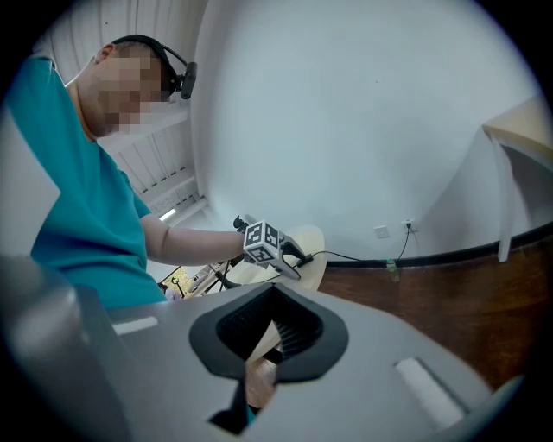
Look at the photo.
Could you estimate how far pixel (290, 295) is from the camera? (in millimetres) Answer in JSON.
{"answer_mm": 85}
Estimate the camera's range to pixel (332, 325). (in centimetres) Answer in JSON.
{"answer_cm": 5.0}
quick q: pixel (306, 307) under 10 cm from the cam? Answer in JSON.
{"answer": true}
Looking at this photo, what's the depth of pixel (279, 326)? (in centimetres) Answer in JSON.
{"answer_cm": 9.0}
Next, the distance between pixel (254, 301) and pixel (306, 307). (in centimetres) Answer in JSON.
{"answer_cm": 3.6}
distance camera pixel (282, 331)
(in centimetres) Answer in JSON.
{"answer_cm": 8.6}
